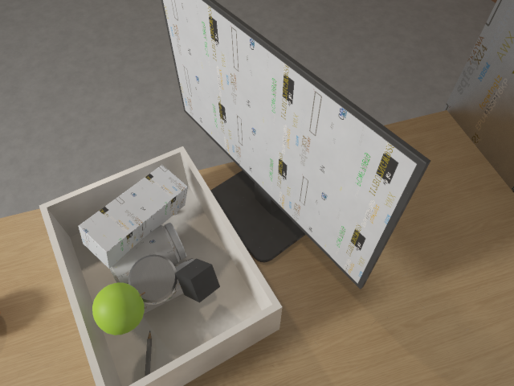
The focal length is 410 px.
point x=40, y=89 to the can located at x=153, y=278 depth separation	168.9cm.
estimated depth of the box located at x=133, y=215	73.5cm.
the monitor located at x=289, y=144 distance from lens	64.5cm.
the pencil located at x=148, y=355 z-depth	73.5cm.
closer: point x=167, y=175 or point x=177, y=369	Point x=177, y=369.
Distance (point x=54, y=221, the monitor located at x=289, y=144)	48.5cm.
